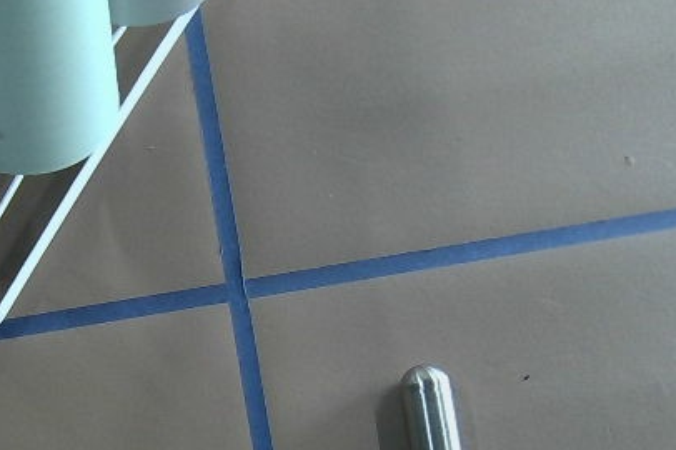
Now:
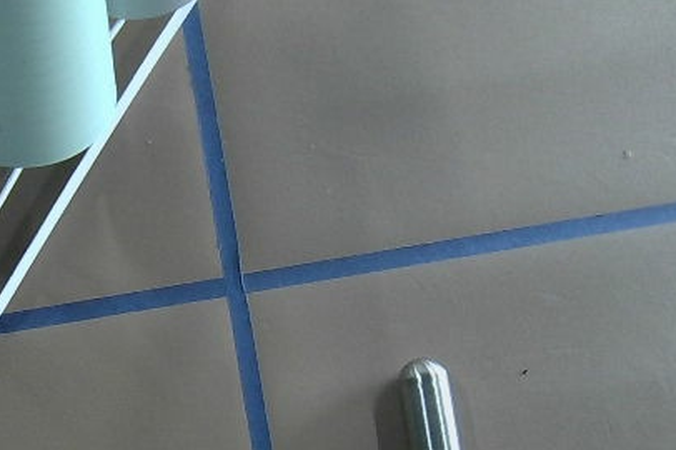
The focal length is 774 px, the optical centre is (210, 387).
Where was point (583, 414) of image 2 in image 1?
[585, 419]
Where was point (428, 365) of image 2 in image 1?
[430, 371]
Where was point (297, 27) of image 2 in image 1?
[298, 33]
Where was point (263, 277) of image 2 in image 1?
[266, 282]
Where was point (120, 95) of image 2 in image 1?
[122, 102]
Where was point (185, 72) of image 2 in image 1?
[187, 78]
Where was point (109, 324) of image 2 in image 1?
[110, 329]
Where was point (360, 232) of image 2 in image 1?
[362, 238]
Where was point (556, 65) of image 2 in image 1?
[558, 71]
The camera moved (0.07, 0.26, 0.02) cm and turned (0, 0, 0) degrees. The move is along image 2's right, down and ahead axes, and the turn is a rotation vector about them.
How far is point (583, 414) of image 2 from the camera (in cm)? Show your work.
Match in image 1: (585, 419)
Lens distortion: small
With the camera's turn undone = (585, 419) rotated by (0, 0, 0) degrees = (585, 419)
Shift in y = 419 - 414 = 5 px, too small to triangulate
Depth by eye ≈ 38.9 cm
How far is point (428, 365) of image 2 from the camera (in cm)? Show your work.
Match in image 1: (430, 371)
Lens distortion: small
With the camera's turn undone = (430, 371) rotated by (0, 0, 0) degrees = (430, 371)
Shift in y = 371 - 365 = 6 px, too small to triangulate
Depth by eye ≈ 37.2 cm
